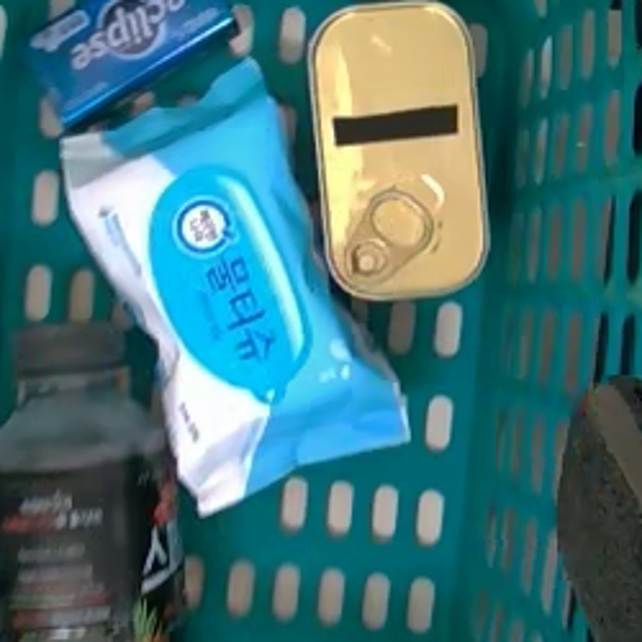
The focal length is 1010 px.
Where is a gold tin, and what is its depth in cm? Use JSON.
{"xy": [399, 150], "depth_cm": 34.4}
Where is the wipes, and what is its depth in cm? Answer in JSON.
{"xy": [232, 291], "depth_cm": 33.7}
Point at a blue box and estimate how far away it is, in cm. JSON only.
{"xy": [134, 32], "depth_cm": 37.1}
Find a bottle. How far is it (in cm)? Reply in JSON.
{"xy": [83, 604], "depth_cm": 33.2}
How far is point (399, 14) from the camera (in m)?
0.341
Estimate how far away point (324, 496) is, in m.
0.396
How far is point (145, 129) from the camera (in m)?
0.371
